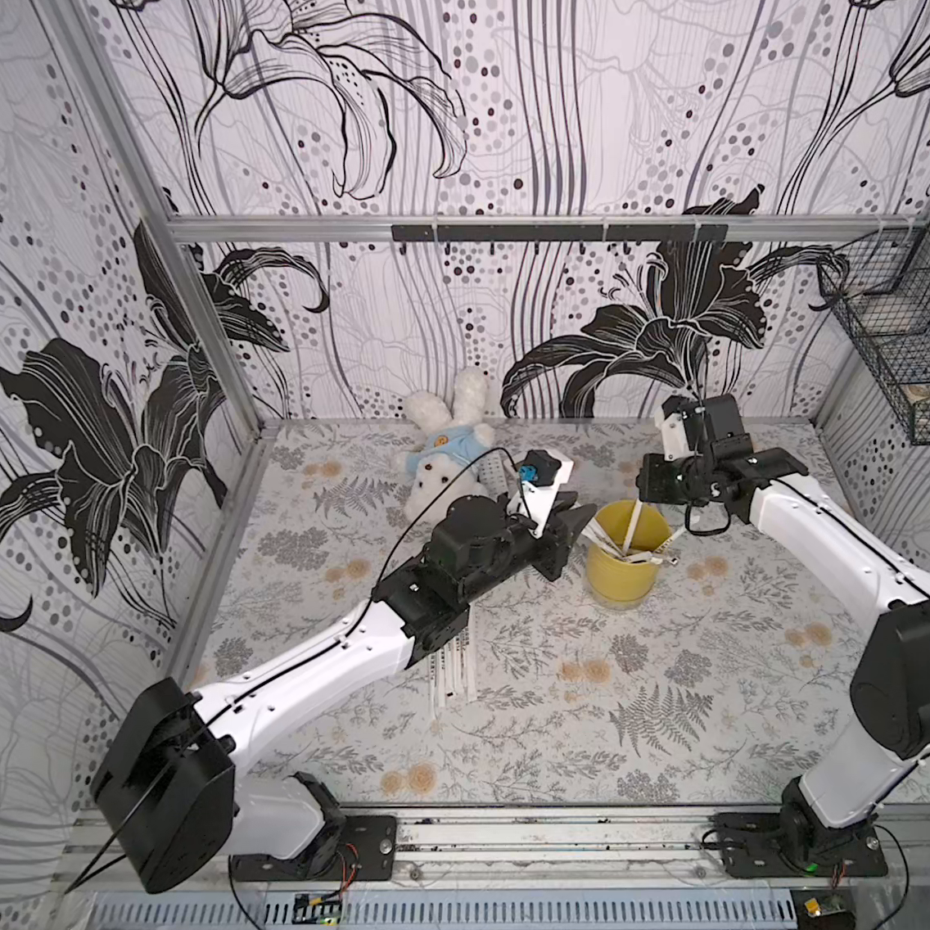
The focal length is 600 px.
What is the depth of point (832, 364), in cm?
117.6
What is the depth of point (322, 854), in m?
0.662
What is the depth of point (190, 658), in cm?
94.8
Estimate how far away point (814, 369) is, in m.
1.190
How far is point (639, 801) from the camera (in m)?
0.791
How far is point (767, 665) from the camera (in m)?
0.907
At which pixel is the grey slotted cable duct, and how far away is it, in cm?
(728, 913), 71.2 cm
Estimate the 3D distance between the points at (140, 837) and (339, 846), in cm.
38.6
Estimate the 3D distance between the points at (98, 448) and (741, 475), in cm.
81.9
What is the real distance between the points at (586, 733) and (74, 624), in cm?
70.0
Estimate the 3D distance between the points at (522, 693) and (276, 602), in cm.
43.0
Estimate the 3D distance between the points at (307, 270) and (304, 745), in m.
0.748
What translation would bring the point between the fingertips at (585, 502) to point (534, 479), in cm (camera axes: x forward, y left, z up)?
-11.8, 6.8, 2.9
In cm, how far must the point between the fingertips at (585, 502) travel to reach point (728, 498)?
16.8
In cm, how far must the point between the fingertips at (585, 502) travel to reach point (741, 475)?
18.6
